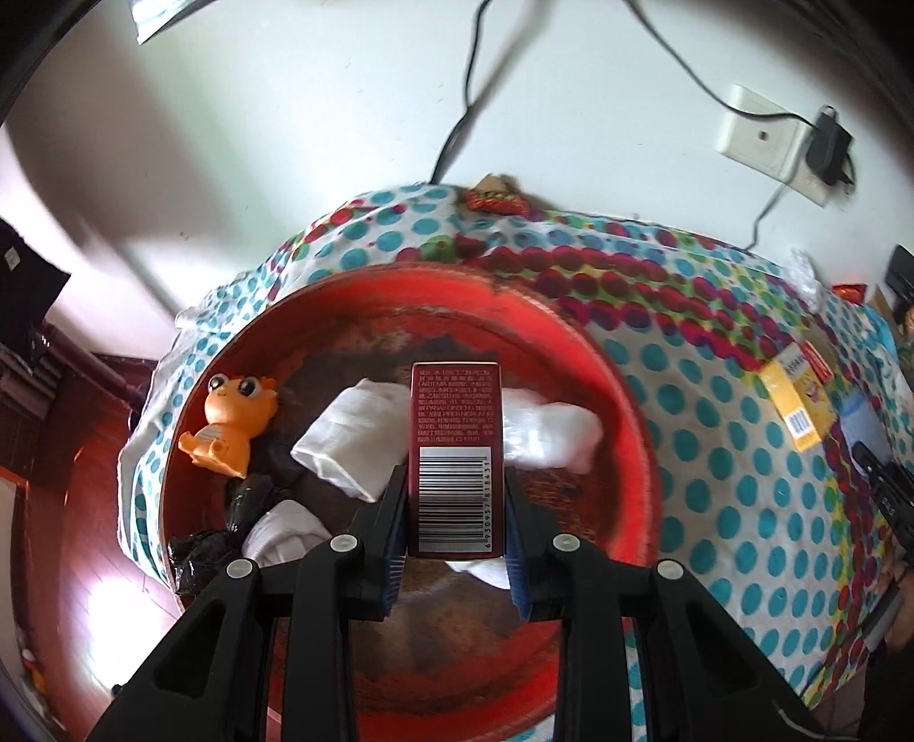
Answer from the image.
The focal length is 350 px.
The dark red box located at 456,457 measures 1.1 inches across.
The real-world distance between the round red tray located at 623,400 and the orange toy located at 231,426 is approximately 9.7 inches.
Along the camera's viewing axis, the orange toy located at 231,426 is 7.8 inches out.
